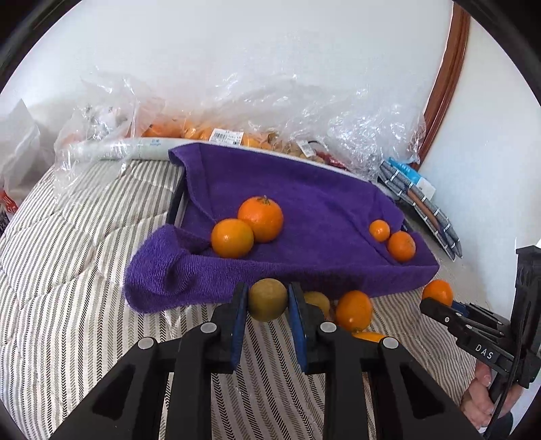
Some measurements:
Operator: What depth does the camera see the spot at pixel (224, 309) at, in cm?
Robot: 9.4 centimeters
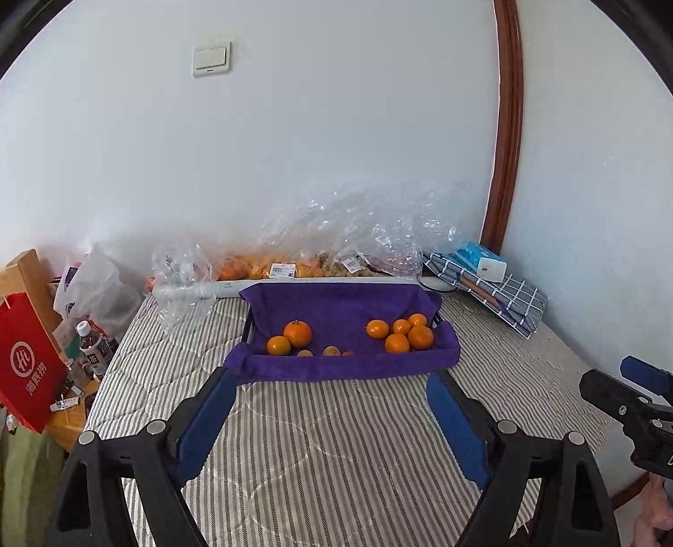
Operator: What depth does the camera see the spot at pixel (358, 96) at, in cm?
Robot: 55.2 centimeters
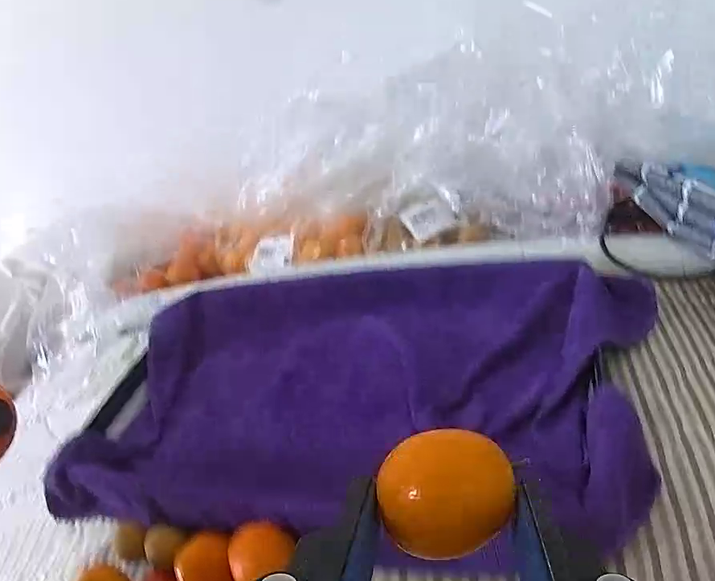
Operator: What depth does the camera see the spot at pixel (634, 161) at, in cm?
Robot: 33.8 centimeters
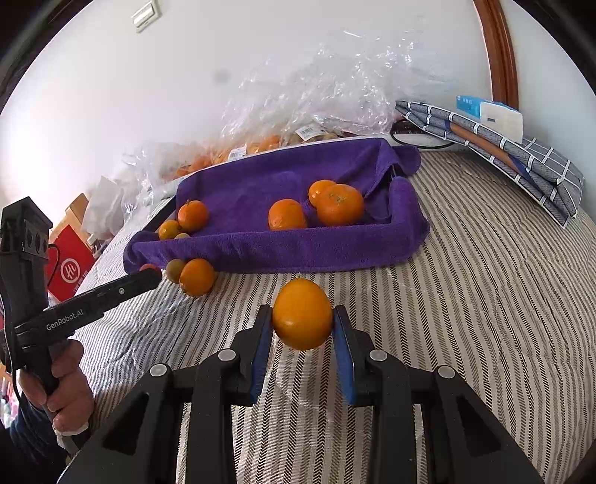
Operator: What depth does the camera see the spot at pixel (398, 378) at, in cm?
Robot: 6.4 centimeters
